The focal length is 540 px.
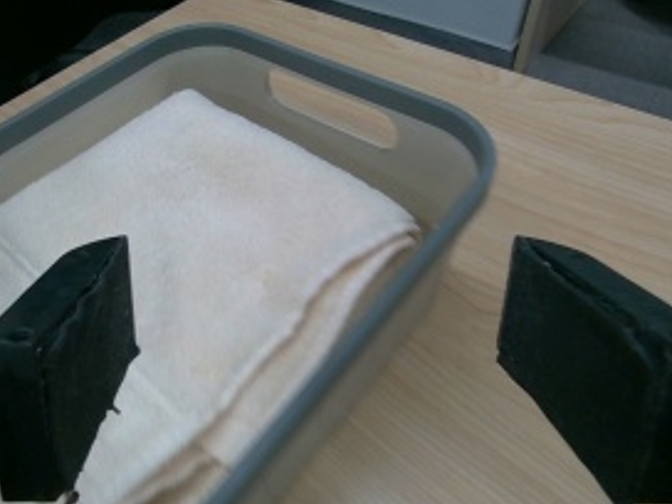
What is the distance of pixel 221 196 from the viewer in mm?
237

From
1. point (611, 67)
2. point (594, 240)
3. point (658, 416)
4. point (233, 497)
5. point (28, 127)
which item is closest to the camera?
point (658, 416)

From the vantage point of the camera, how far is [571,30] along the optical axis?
1.50 m

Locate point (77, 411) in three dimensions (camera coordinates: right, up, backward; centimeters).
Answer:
(-3.5, -2.2, -7.0)

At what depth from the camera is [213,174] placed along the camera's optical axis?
9.55 inches

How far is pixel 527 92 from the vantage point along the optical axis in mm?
385

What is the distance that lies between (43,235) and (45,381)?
18.7 cm

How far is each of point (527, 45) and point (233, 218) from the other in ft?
4.25

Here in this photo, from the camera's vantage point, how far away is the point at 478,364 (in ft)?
0.83

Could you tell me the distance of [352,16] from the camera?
4.889 feet

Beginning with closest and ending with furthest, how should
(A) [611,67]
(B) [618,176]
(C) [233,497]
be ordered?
(C) [233,497] < (B) [618,176] < (A) [611,67]

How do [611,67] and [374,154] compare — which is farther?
[611,67]

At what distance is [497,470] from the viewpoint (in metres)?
0.22

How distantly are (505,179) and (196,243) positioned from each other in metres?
0.19

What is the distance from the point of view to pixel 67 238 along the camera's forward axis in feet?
0.73

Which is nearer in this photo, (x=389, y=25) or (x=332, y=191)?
(x=332, y=191)

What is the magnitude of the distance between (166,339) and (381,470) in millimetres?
101

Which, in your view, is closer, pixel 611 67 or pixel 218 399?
pixel 218 399

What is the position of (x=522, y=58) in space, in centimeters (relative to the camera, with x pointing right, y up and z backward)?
(45.0, 47.4, -135.1)

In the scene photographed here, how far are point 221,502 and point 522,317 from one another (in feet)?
0.28

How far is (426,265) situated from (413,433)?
0.09 metres

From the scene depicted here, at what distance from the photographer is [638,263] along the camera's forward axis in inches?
11.40

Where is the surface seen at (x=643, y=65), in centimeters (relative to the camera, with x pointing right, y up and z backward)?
(74.5, 45.7, -138.8)
